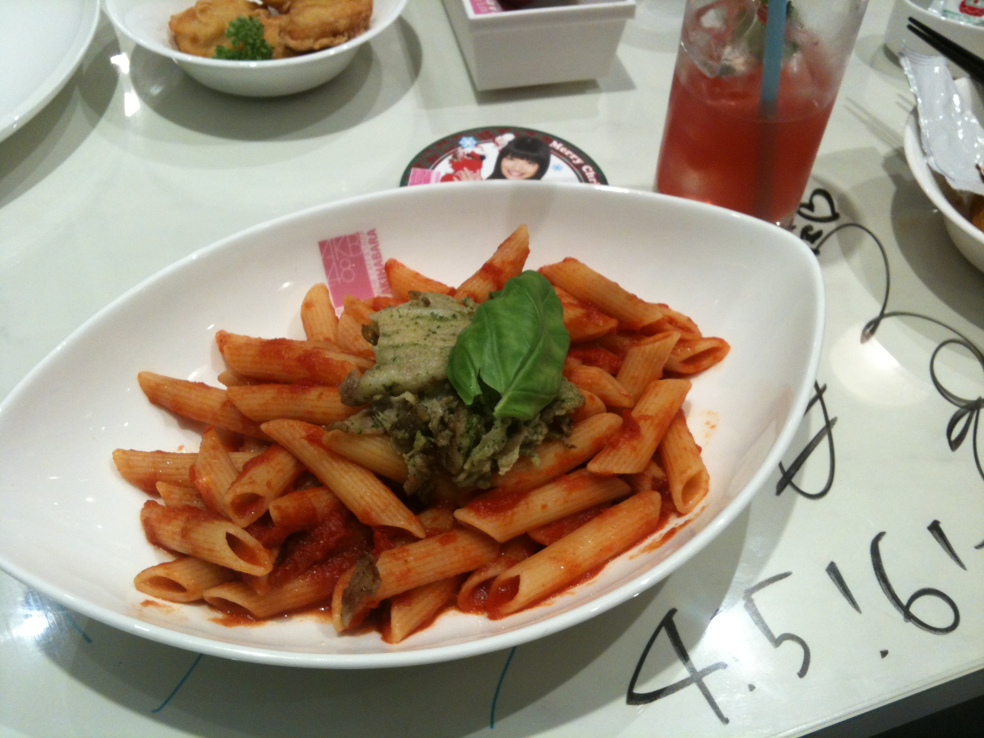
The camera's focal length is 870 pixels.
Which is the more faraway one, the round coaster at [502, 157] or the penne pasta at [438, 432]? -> round coaster
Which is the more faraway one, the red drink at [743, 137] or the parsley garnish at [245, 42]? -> parsley garnish
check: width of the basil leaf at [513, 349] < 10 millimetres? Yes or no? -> no
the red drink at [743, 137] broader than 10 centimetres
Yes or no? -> no
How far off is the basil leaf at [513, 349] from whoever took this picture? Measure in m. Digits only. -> 0.244
